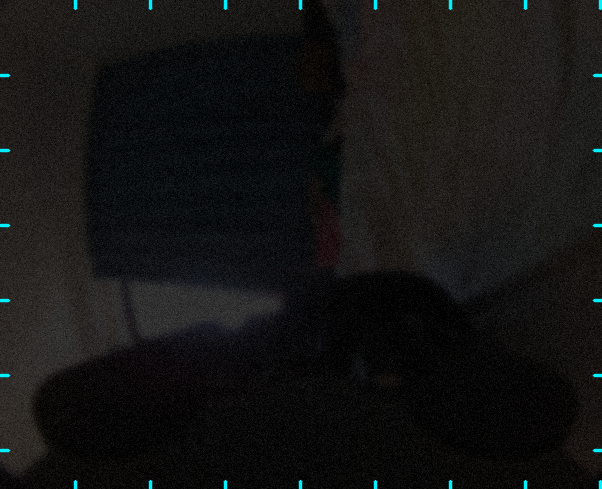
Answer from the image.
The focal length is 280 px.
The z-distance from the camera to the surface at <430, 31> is 24.3 cm.
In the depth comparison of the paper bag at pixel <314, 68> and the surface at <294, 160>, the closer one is the paper bag at pixel <314, 68>.
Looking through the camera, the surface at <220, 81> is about 164.8 cm away.
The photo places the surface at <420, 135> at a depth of 33.5 cm.
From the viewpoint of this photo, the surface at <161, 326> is 206.5 cm away.
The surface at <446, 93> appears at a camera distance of 25.5 cm.
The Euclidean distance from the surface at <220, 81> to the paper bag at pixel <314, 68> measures 68.4 cm.
